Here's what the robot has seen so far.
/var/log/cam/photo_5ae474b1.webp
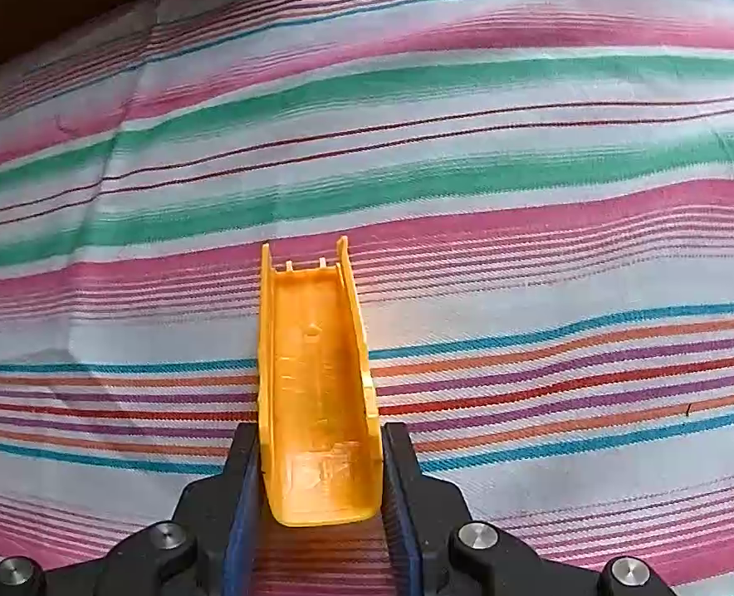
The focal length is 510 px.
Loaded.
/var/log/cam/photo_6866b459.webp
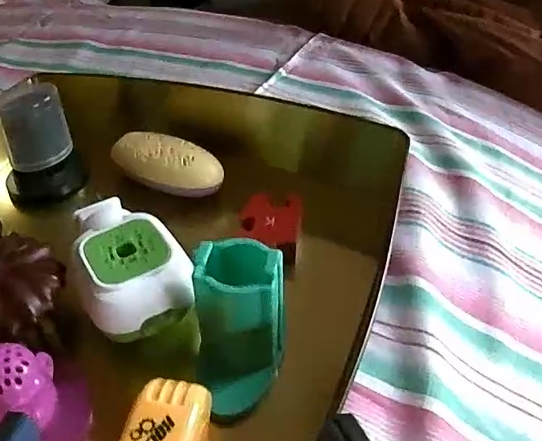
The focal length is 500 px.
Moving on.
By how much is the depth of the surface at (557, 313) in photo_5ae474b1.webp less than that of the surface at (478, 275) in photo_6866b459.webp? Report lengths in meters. 0.137 meters
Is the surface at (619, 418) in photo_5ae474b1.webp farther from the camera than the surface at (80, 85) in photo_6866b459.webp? no
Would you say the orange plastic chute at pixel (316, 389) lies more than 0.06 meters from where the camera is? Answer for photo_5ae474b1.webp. yes
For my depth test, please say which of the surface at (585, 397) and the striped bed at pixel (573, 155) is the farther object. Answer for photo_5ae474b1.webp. the striped bed at pixel (573, 155)
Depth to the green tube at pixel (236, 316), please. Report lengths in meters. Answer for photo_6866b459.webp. 0.184 meters
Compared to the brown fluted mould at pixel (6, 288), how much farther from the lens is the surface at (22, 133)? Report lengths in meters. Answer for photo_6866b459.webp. 0.070 meters
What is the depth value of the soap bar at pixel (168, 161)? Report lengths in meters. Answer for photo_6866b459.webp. 0.281 meters
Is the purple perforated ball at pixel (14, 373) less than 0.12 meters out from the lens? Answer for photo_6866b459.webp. no
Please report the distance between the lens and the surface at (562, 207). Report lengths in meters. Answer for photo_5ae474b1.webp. 0.141 meters
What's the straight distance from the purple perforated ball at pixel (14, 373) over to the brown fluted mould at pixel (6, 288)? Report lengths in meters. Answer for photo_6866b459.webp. 0.050 meters
